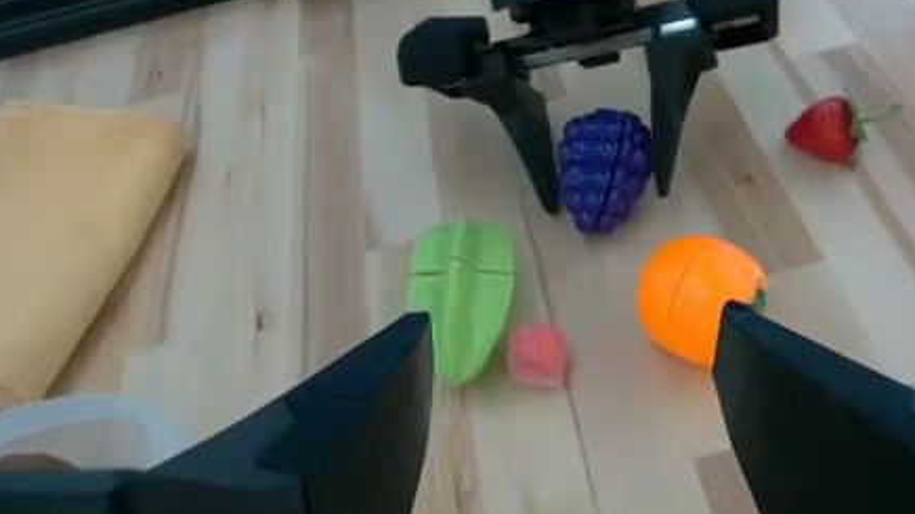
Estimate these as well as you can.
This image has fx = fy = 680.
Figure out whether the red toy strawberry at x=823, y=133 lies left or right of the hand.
right

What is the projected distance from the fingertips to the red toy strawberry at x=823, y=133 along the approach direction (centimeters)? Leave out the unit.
24.1

